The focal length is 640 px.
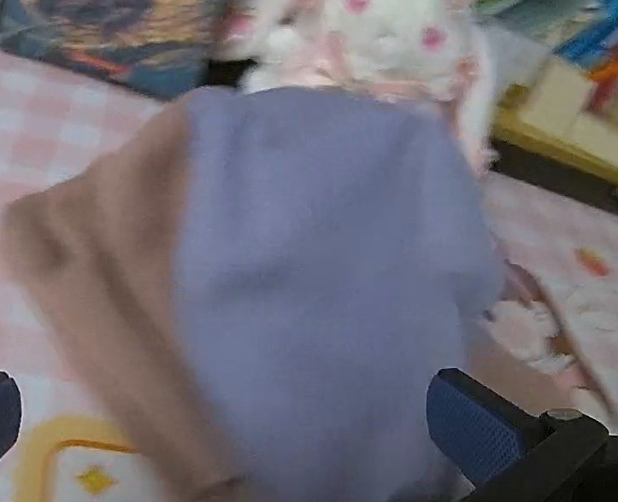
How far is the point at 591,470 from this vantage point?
3.39 inches

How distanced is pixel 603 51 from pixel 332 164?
0.52m

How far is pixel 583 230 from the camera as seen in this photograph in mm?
583

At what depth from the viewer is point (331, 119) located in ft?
0.83

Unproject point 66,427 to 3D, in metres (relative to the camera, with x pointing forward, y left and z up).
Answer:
(0.239, 0.097, -0.073)

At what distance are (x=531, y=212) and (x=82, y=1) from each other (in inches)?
16.58

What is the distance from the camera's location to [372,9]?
16.97 inches

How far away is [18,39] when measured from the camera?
429mm

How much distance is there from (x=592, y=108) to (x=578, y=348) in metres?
0.34

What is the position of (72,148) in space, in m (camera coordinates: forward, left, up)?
(0.378, 0.148, 0.065)

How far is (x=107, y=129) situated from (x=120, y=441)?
236mm

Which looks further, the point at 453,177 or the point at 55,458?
the point at 453,177

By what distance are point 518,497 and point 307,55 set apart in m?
0.42

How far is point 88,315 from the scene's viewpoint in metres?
0.26

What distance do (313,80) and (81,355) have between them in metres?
0.28

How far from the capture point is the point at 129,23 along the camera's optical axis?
0.43m

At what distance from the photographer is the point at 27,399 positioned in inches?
9.48

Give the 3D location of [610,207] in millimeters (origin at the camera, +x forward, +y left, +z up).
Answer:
(670, -346, 45)

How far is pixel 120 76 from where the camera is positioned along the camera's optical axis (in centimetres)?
44.1
